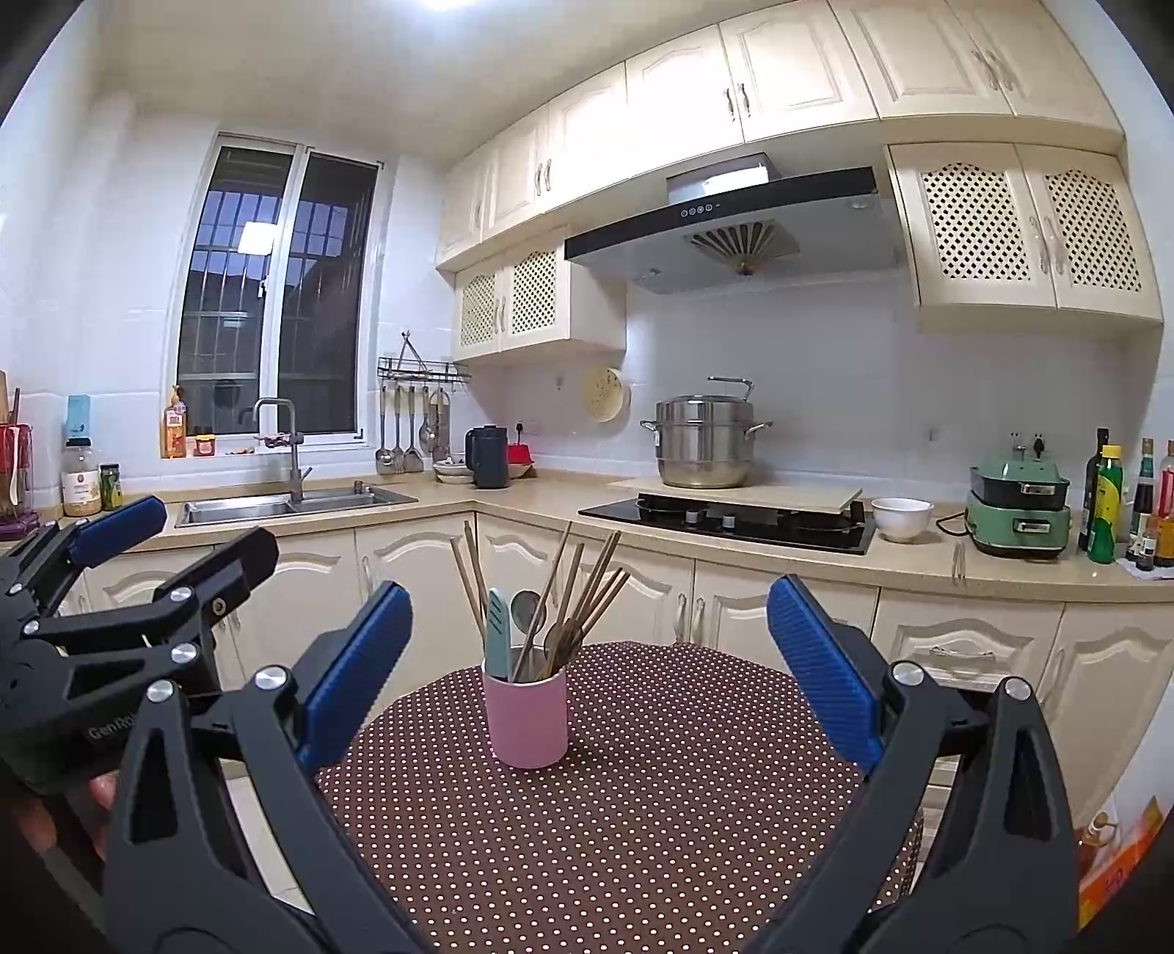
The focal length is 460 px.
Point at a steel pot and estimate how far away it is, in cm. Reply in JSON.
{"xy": [704, 439], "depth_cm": 114.7}
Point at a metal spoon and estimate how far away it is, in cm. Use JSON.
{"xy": [525, 607], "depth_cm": 44.6}
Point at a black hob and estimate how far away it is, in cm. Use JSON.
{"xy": [734, 521], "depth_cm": 98.7}
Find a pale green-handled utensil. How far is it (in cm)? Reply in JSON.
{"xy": [497, 635], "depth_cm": 35.6}
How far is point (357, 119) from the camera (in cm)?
136.4
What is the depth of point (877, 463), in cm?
113.6
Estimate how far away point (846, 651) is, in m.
0.081
